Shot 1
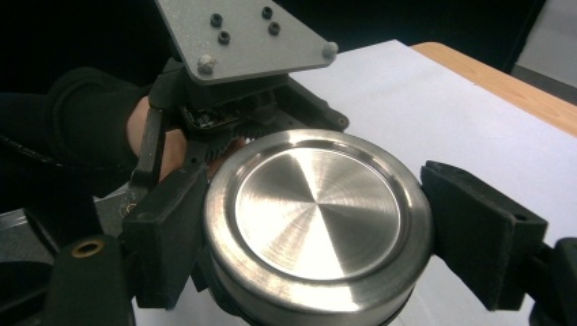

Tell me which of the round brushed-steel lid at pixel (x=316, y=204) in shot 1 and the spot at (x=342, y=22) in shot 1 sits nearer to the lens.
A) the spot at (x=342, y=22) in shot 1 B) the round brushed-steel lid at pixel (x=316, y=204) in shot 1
B)
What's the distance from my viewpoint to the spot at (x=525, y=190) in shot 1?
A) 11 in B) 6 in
A)
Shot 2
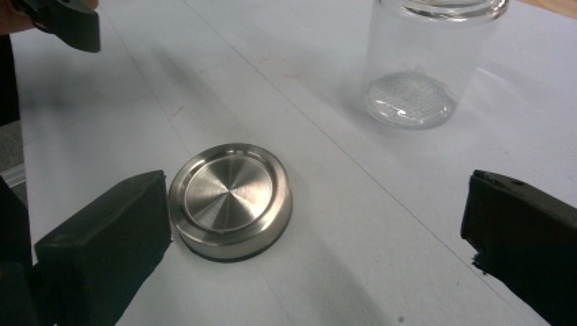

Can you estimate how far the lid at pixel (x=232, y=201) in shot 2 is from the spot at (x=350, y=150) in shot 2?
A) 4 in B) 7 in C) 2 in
A)
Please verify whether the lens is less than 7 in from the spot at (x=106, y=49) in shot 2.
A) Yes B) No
B)
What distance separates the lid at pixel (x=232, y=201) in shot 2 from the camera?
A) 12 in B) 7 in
B)
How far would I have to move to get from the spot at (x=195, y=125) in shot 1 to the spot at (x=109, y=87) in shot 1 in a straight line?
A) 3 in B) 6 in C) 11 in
B)
